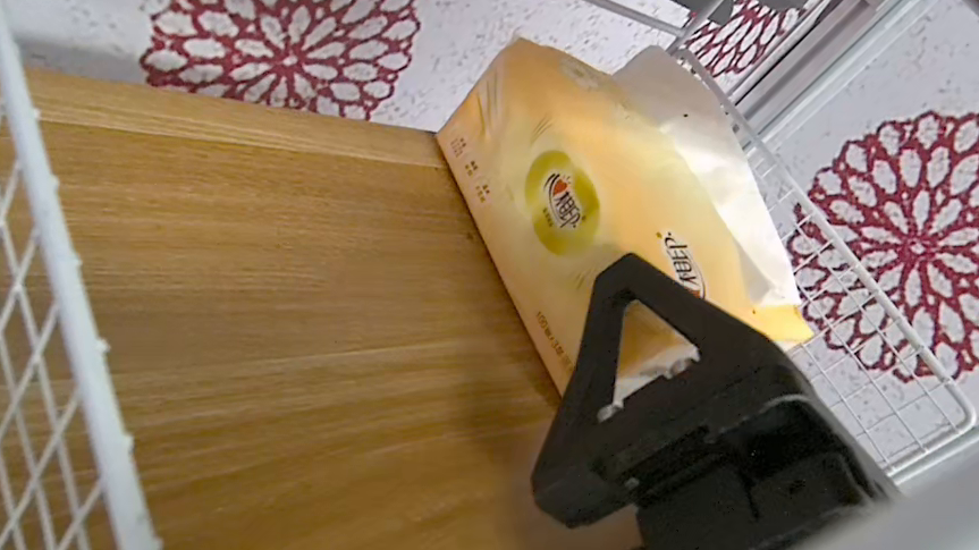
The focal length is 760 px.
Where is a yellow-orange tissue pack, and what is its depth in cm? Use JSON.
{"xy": [596, 162], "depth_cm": 26.4}
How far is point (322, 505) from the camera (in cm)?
18.7
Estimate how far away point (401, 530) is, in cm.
19.5
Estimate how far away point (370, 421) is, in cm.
21.3
